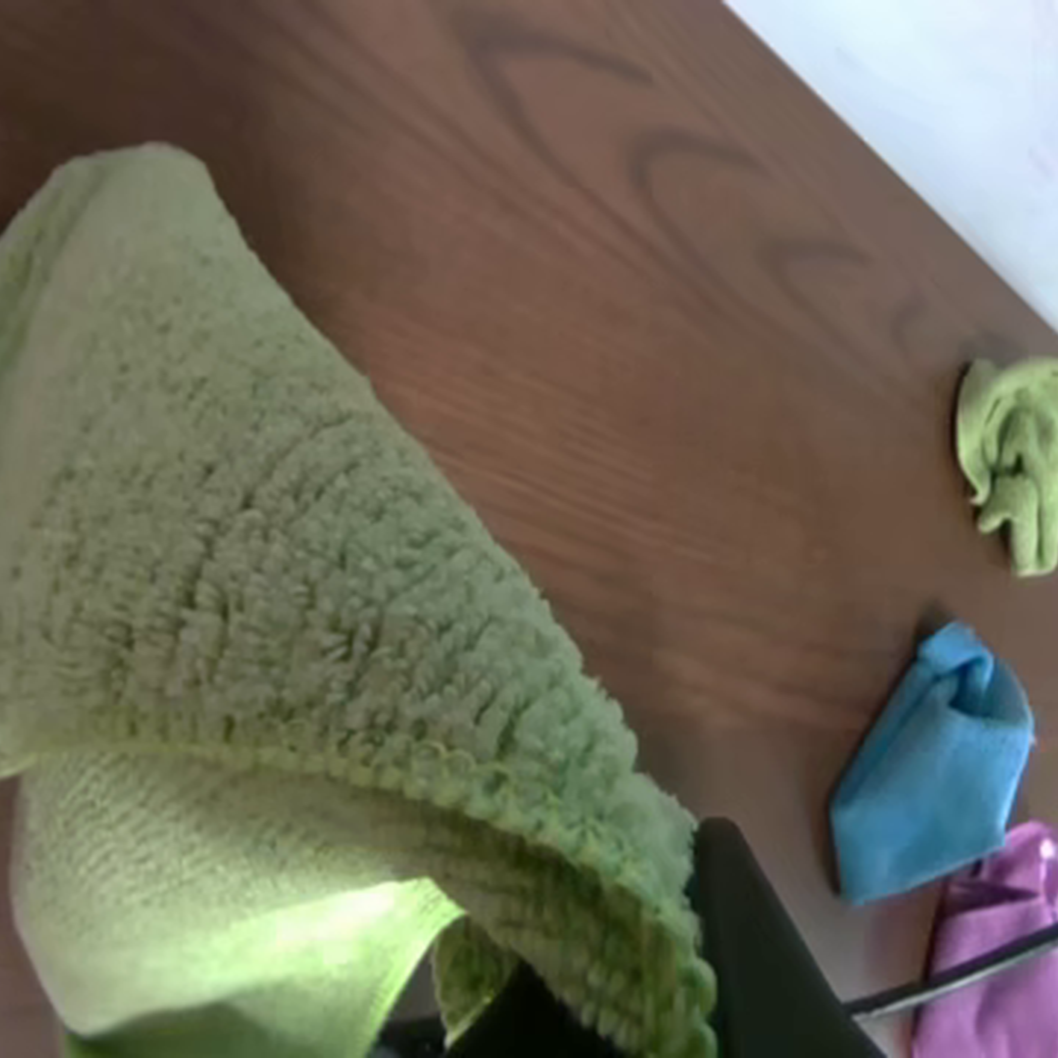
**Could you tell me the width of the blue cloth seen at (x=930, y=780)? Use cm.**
9.4 cm

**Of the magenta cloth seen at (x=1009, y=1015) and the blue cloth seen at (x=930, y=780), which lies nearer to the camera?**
the blue cloth

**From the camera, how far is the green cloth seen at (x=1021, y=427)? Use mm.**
667 mm

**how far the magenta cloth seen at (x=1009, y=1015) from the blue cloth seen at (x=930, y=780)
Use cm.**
21.5 cm

